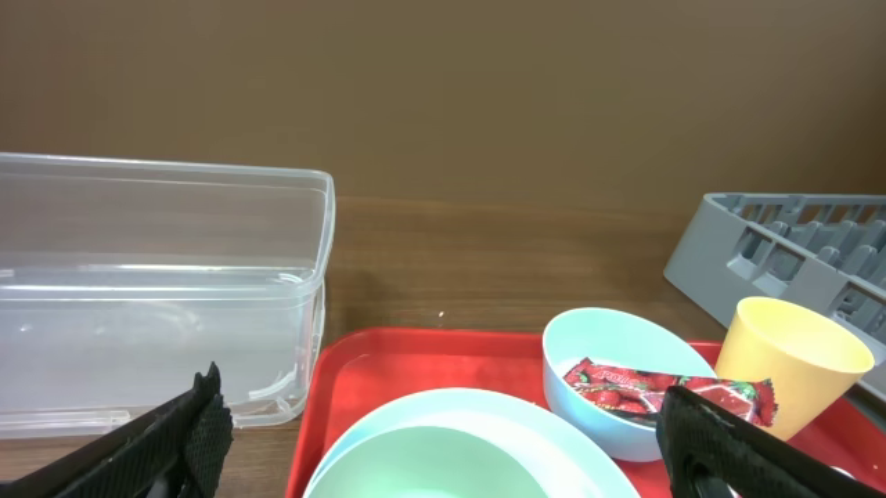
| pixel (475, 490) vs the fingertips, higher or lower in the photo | lower |
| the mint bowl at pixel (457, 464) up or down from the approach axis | down |
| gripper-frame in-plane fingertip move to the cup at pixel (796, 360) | right 9 inches, then down 4 inches |
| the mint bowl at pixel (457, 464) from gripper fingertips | 7 inches |
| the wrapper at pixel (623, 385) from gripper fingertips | 10 inches |
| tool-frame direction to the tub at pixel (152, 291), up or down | down |
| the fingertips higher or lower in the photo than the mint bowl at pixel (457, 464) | higher |
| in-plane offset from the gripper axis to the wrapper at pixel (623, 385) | right 5 inches, then down 6 inches |
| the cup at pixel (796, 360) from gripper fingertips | 11 inches |
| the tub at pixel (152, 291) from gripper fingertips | 8 inches |
